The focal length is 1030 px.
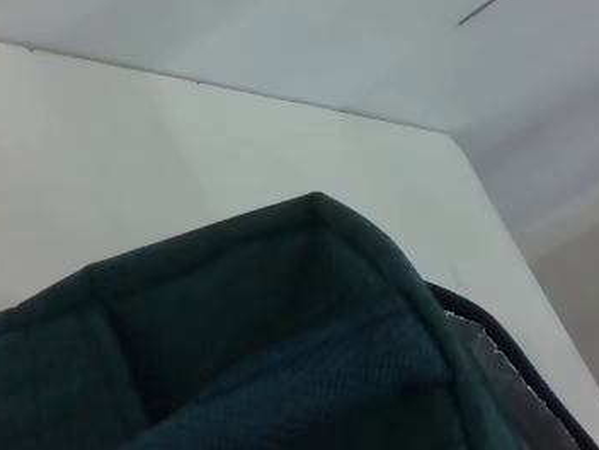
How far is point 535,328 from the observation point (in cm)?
81.9

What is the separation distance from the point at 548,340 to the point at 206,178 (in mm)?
384

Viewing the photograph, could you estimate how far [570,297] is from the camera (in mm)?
1641

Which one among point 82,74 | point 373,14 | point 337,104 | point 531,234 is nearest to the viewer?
point 82,74

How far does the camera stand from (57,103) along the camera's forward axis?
48.2cm

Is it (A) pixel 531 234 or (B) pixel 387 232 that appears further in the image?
(A) pixel 531 234

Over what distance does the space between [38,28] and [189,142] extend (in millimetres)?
114

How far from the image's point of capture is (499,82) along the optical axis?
0.826 m

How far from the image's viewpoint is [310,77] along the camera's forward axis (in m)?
0.659

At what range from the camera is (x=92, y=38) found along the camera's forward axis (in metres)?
0.502

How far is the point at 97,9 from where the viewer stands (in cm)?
48.0

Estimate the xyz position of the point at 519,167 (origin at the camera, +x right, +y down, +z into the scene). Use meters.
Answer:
(0.229, -0.060, 1.099)

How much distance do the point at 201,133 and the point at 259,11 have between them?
0.245ft

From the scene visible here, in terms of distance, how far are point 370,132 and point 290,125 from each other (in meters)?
0.113

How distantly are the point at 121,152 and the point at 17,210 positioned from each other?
0.089 metres

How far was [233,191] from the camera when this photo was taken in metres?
0.569

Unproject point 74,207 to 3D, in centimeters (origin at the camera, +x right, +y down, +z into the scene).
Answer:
(-10.0, -0.8, 45.4)

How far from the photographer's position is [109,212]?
472 millimetres

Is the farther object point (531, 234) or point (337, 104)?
point (531, 234)

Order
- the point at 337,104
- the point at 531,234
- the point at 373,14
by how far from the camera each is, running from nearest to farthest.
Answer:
the point at 373,14
the point at 337,104
the point at 531,234

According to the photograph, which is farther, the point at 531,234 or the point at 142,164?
the point at 531,234

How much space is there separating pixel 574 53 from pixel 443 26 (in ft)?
0.669

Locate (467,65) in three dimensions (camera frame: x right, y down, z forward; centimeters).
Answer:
(12.1, -11.6, 75.9)
